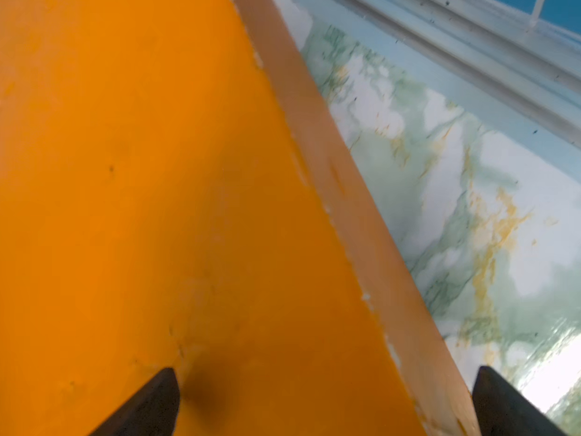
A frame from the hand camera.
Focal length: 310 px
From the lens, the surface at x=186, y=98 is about 0.097 m away.
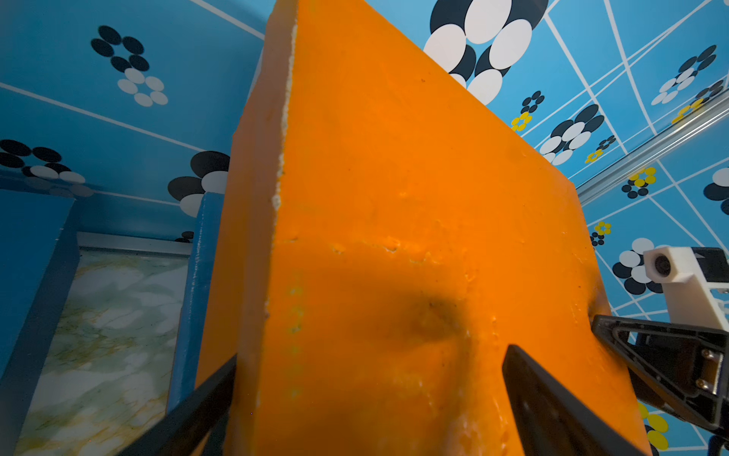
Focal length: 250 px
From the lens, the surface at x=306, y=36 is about 0.096 m away.
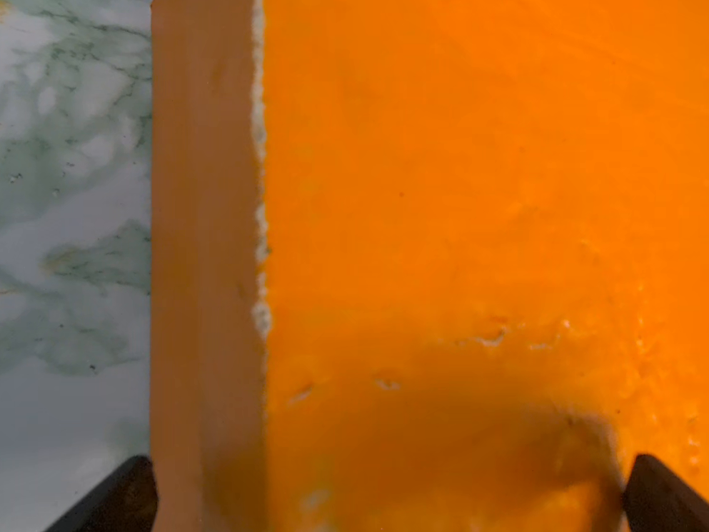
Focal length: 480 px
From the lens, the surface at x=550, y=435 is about 0.096 m away.
